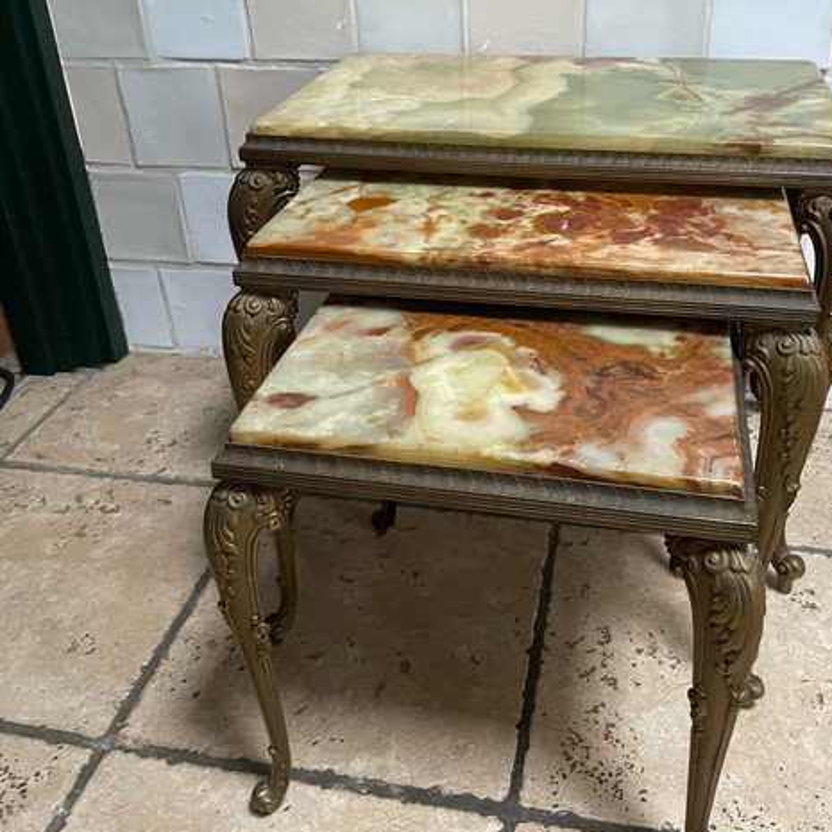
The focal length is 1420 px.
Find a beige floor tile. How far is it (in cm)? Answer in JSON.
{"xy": [376, 653], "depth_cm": 125.3}
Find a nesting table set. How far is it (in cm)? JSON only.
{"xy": [541, 326], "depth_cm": 107.6}
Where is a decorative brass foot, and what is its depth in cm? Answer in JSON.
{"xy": [716, 677], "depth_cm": 96.3}
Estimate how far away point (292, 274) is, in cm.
110.2
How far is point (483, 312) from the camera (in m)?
1.107
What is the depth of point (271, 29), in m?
1.504
